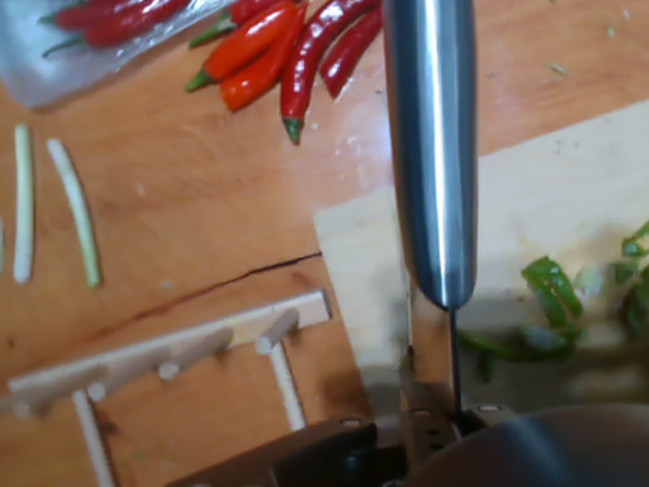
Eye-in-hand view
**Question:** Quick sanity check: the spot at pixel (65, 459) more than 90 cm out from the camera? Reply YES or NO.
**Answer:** NO.

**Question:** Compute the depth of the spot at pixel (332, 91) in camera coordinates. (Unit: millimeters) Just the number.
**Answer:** 415

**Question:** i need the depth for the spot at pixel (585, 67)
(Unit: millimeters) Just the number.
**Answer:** 404

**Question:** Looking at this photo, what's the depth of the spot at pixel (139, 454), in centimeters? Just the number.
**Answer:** 44.6

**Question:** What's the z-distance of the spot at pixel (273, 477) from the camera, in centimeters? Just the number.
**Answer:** 11.2

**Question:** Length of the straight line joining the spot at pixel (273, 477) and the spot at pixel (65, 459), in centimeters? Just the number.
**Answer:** 39.2

